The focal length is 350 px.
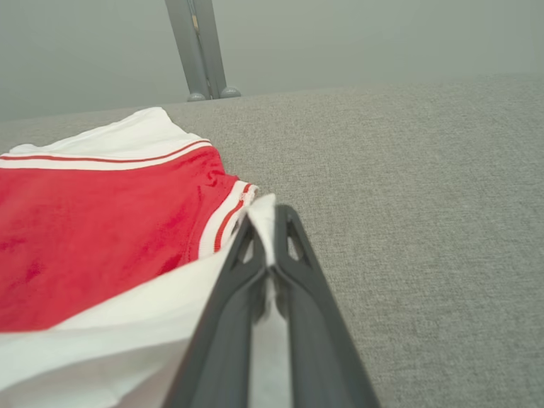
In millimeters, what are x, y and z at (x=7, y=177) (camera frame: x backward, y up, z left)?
(-234, 18, 186)

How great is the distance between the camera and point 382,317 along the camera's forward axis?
16.9cm

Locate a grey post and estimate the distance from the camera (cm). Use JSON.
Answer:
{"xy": [184, 14], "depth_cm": 57.3}

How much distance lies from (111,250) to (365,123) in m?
0.221

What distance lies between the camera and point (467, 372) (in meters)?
0.150

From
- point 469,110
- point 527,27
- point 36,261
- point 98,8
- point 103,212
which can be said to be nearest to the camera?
point 36,261

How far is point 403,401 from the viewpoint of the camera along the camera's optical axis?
0.144 m

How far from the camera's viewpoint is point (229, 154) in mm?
271

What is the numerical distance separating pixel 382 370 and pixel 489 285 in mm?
73

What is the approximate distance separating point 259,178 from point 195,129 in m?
0.101

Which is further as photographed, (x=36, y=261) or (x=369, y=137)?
(x=369, y=137)

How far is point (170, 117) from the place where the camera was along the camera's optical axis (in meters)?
0.337

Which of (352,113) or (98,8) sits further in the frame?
(98,8)

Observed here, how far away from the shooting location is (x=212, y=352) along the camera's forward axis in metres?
0.063

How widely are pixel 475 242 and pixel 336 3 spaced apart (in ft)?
1.712

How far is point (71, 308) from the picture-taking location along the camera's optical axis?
0.541 feet

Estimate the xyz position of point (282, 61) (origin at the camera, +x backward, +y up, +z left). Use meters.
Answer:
(-0.641, 0.265, -0.021)

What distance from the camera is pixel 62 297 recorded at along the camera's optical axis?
0.170 m
